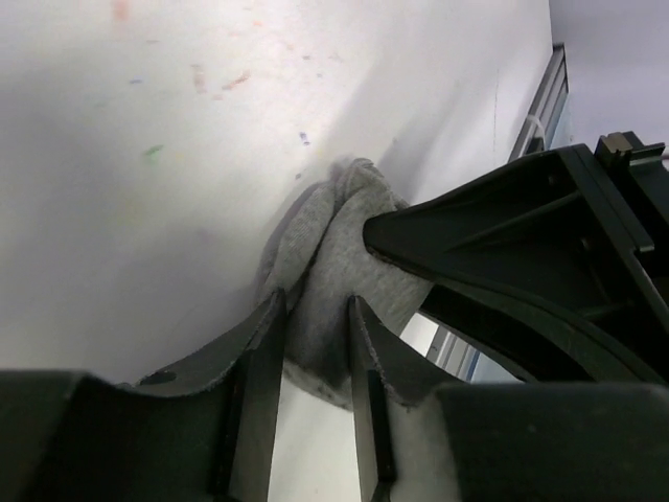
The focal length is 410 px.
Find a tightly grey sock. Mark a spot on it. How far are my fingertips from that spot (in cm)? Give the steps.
Where the fingertips would meet: at (316, 302), depth ≈ 14.9 cm
Tightly grey sock: at (321, 264), depth ≈ 15.8 cm
Ahead = object depth − fingertip depth = 15.8 − 14.9 = 0.9 cm
Right of the fingertips ≈ 0.1 cm
Down from the fingertips ≈ -1.4 cm
Distance = √(ahead² + right² + down²) = √(0.9² + 0.1² + (-1.4)²) = 1.7 cm
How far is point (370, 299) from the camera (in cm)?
15.5
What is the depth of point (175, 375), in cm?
7.5
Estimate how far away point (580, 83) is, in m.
0.574
